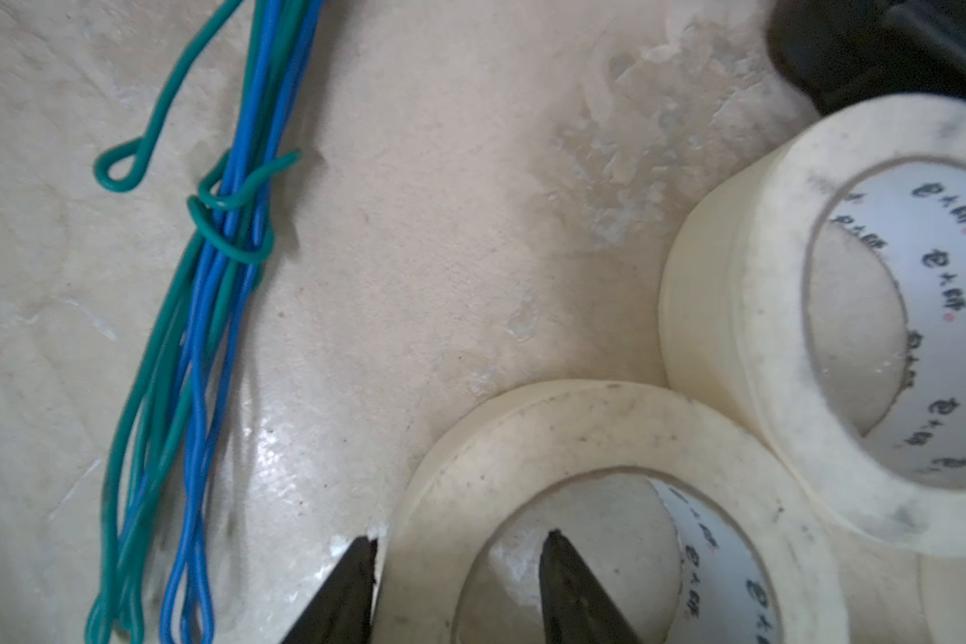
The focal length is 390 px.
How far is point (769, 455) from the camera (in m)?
0.095
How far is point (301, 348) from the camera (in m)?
0.122
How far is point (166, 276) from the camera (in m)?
0.119
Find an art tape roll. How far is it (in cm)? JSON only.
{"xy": [905, 169], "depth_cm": 10.7}
